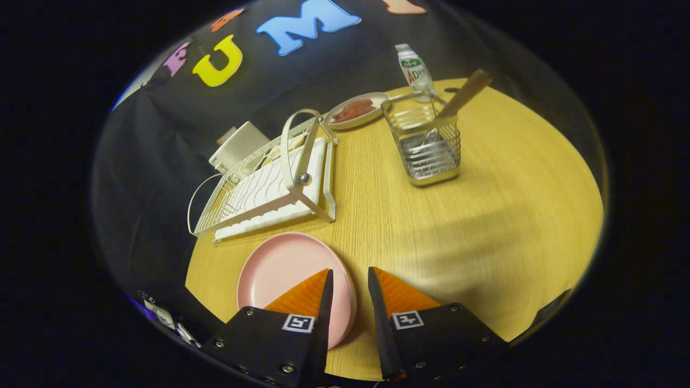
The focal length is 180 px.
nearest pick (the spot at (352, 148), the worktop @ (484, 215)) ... worktop @ (484, 215)
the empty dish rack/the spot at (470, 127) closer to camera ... spot at (470, 127)
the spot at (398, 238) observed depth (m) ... 0.181
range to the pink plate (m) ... 0.214
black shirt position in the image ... Black shirt not visible.
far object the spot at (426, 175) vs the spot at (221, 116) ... spot at (221, 116)
